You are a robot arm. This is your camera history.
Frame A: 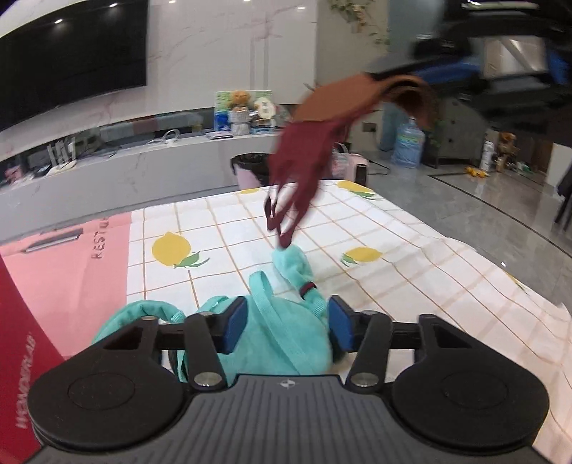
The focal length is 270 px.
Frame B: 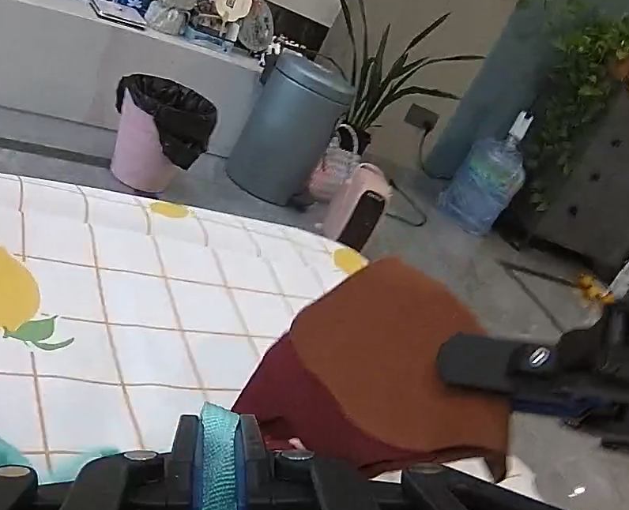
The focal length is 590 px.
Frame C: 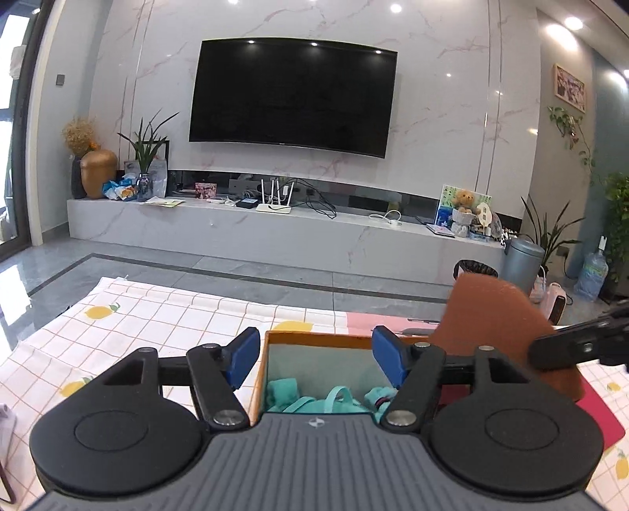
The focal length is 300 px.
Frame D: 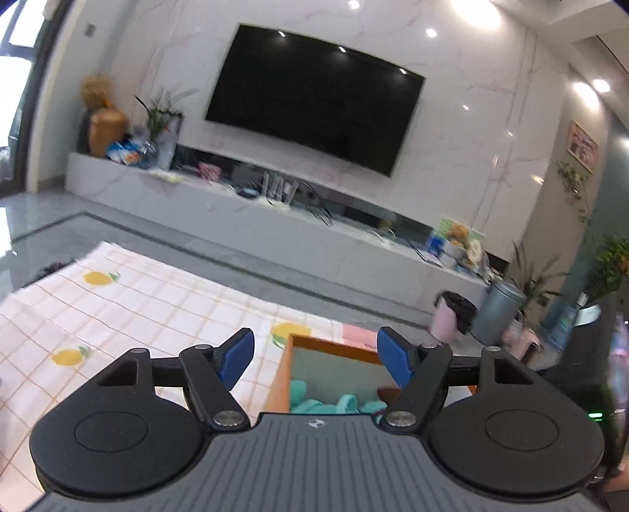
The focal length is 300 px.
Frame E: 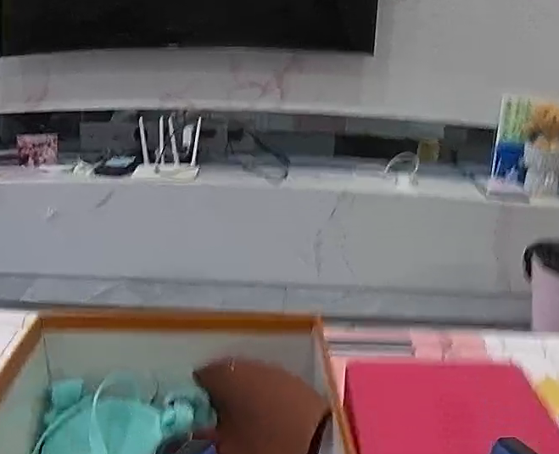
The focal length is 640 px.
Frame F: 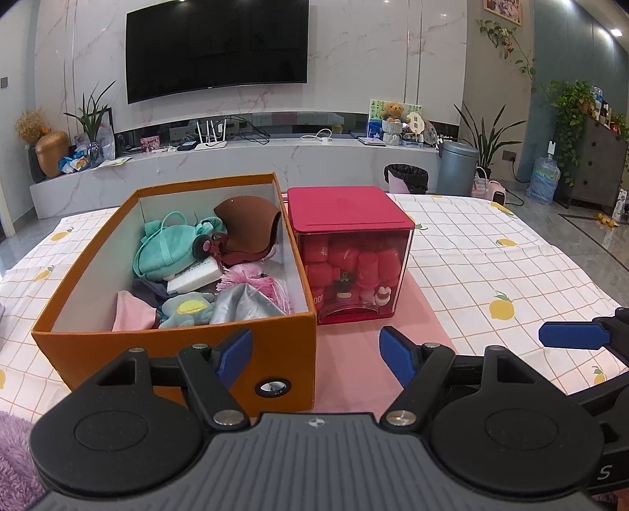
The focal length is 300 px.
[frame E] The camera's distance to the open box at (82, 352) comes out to 448 mm.
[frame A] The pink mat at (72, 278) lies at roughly 231 mm from the camera.
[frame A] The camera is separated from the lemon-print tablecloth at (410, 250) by 294 mm.
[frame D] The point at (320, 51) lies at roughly 1385 mm from the camera.
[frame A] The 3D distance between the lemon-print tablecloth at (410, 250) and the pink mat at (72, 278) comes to 400 mm.
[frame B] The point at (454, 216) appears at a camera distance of 2549 mm.
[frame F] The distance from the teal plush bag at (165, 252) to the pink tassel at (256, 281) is 120 mm.
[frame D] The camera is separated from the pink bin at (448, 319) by 1397 mm.
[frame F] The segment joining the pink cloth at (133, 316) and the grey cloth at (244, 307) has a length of 121 mm.
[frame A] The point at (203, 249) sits 296 mm from the camera.
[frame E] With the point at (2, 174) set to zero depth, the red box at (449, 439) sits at -1595 mm.
